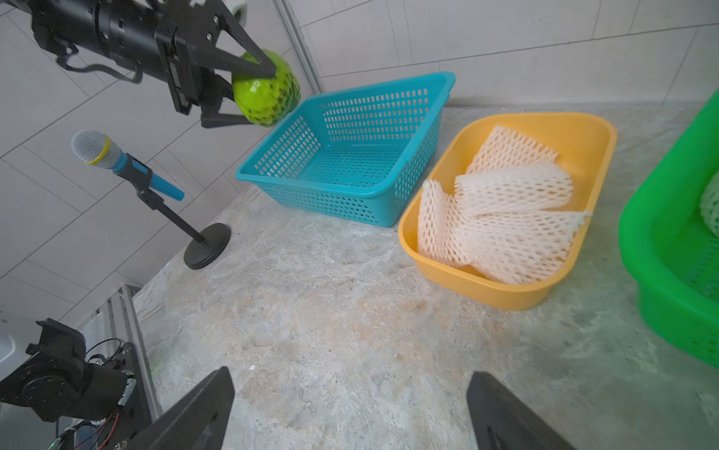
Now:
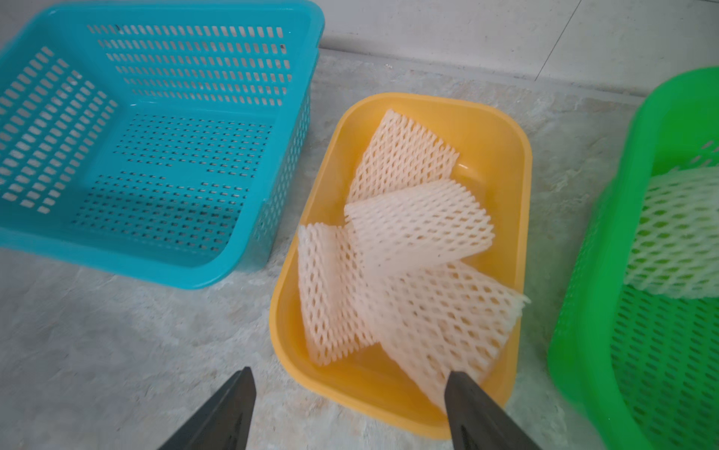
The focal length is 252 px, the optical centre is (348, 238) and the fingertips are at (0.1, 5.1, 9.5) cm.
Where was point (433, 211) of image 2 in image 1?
[522, 175]
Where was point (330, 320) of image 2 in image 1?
[436, 240]
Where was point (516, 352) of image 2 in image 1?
[577, 251]
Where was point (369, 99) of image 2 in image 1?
[482, 119]
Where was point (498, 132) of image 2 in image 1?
[592, 131]
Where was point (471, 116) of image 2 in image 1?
[567, 123]
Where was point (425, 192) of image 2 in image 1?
[519, 168]
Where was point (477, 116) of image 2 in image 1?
[571, 121]
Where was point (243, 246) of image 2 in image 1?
[385, 188]
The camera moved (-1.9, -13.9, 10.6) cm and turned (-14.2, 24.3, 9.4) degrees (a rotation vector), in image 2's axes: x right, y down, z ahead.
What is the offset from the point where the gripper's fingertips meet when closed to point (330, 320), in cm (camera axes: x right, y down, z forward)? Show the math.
Match in image 1: (436, 240)
Lens distortion: small
With the camera's turn undone = (436, 240) rotated by (14.2, -24.3, -9.4) degrees = (321, 172)
Shift in y = 172 - 320 = -148 px
Pixels from centre = 172 - 238 = -66 px
Depth = (focal length * move down - pixels from centre * move ahead) / shift = (252 * (-13.9) - (-66) * 10.6) / (-148) = (-3502.8 - (-699.6)) / (-148) = -2803.2 / (-148) = 18.9 cm
Right of the camera ~ -1.3 cm
Down from the camera ~ 5.7 cm
Offset = (right, down, depth) - fingertips = (-1.3, 5.7, 18.9) - (0.1, 5.1, 9.5) = (-1.4, 0.6, 9.4) cm
Is that point where the fingertips would close? no
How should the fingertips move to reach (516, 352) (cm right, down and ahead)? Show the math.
Match in image 1: (577, 251)
Lens distortion: small
With the camera's turn undone = (577, 251) rotated by (14.2, -24.3, -9.4) degrees = (428, 169)
Shift in y = 169 - 352 = -183 px
Pixels from centre = 169 - 238 = -69 px
Depth = (focal length * move down - pixels from centre * move ahead) / shift = (252 * (-13.9) - (-69) * 10.6) / (-183) = (-3502.8 - (-731.4)) / (-183) = -2771.4 / (-183) = 15.1 cm
Right of the camera ~ 10.1 cm
Down from the camera ~ 6.4 cm
Offset = (right, down, depth) - fingertips = (10.1, 6.4, 15.1) - (0.1, 5.1, 9.5) = (10.0, 1.3, 5.6) cm
Is that point where the fingertips would close? no
